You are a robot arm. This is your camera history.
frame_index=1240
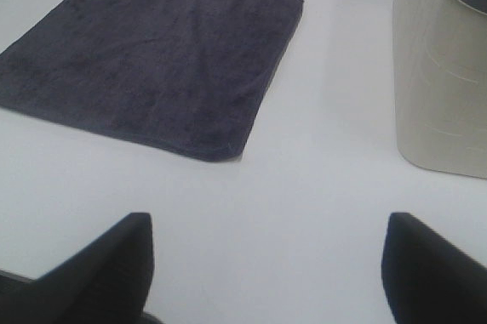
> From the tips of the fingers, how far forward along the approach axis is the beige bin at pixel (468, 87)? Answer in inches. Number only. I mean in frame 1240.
9.0
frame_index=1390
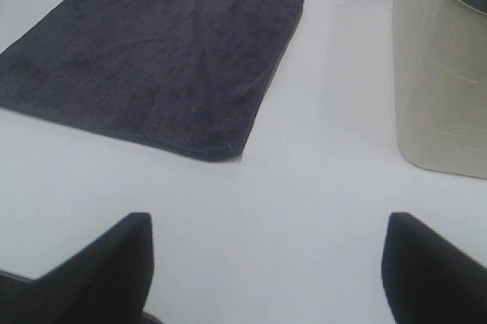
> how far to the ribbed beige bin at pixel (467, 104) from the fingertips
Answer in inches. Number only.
11.5
